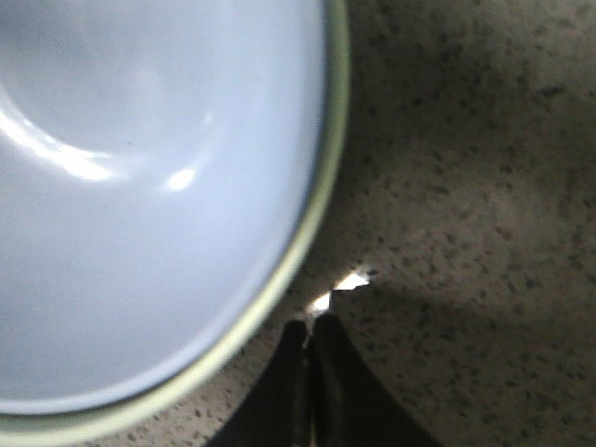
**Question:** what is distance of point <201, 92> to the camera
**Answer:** 13.6 cm

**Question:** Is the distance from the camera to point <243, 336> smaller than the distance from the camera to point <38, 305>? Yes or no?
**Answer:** yes

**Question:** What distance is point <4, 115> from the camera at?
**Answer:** 14.8 cm

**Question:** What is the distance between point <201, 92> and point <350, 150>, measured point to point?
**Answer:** 4.1 cm

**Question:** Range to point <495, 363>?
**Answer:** 13.0 cm

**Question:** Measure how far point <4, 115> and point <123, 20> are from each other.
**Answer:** 4.4 cm

